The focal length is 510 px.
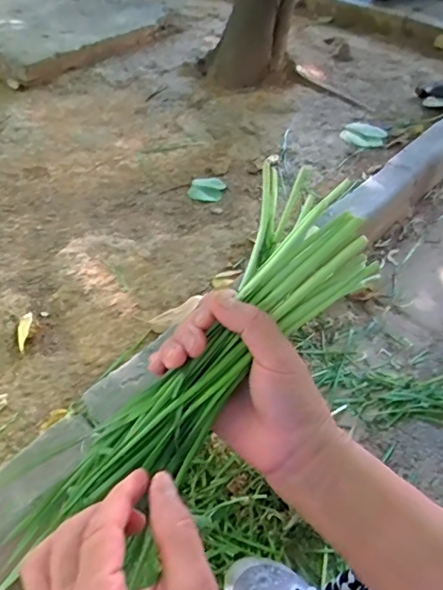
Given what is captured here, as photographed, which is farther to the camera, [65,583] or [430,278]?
[430,278]

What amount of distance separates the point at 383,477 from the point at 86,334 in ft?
2.69

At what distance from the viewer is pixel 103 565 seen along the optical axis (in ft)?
0.77

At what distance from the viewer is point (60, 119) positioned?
5.732 ft

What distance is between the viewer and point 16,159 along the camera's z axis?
1543 millimetres

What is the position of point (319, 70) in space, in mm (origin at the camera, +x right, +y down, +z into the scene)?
(395, -902, 2035)

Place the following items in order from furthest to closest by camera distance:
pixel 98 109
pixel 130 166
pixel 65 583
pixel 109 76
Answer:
pixel 109 76, pixel 98 109, pixel 130 166, pixel 65 583

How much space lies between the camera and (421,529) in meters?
0.30

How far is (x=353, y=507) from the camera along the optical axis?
30.9 cm

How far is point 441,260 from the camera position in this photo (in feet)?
4.19

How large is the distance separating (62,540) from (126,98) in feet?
5.95

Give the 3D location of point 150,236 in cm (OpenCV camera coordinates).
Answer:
(-17.8, -14.7, 129.2)

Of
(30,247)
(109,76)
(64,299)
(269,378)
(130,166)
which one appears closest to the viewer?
(269,378)

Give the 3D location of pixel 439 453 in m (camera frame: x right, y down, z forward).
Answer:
(0.390, 0.283, 0.920)

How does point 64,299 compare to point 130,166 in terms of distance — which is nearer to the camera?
point 64,299

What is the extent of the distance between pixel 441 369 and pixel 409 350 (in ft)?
0.28

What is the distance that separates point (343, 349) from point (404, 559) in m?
0.80

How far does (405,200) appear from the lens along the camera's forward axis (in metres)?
1.40

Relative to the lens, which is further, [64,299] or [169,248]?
[169,248]

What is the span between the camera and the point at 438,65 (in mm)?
1882

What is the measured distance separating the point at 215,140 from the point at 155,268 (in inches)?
24.49

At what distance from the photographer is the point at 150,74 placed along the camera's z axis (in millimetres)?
2091

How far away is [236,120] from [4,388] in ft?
3.76
